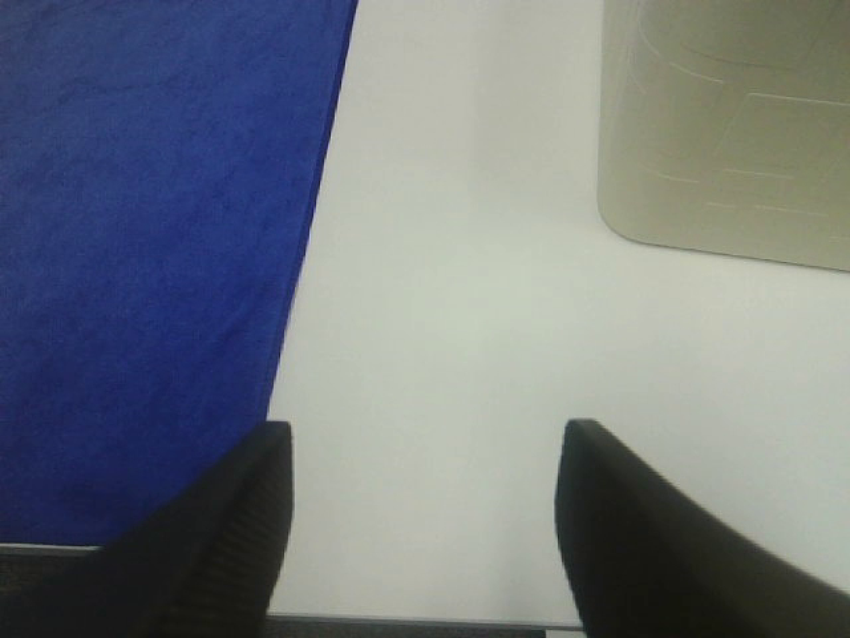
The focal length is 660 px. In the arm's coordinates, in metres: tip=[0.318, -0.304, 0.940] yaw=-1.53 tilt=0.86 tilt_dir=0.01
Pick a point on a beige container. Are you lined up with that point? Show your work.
Beige container: at (724, 138)
Where the gripper would land if lowered straight down: (399, 582)
Error right in the image ≈ 0.158 m
Error up in the image ≈ 0.197 m
Image right, in the arm's axes = (cos(yaw), sin(yaw)) = (cos(-1.53), sin(-1.53)) = (0.041, -0.999)
Image up, in the arm's axes = (-sin(yaw), cos(yaw)) = (0.999, 0.041)
Move = error right × image right + error up × image up = 0.158 × (0.041, -0.999) + 0.197 × (0.999, 0.041) = (0.203, -0.150) m
Target = tip + move = (0.318, -0.304) + (0.203, -0.150) = (0.521, -0.454) m
Length of the move = √(0.203² + (-0.150)²) = 0.252 m
Lined up (within 0.02 m)? 0.252 ≥ 0.02, so no
